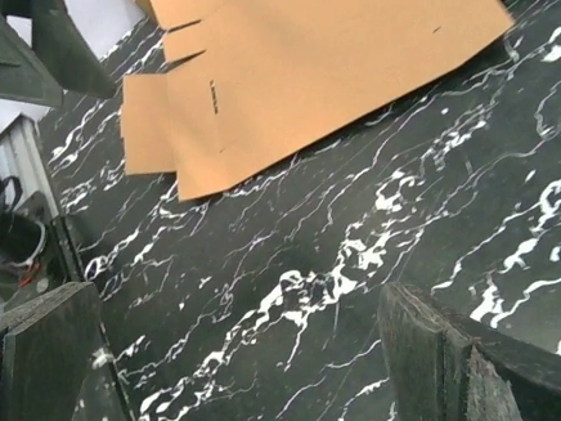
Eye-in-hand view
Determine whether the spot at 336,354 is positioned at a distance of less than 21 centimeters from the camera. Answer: no
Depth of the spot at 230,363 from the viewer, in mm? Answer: 453 millimeters
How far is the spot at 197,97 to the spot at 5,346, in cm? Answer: 58.5 centimeters
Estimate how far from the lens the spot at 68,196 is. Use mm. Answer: 699 millimeters
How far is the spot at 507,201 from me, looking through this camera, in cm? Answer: 40.7 centimeters
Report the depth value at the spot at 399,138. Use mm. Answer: 483 millimeters
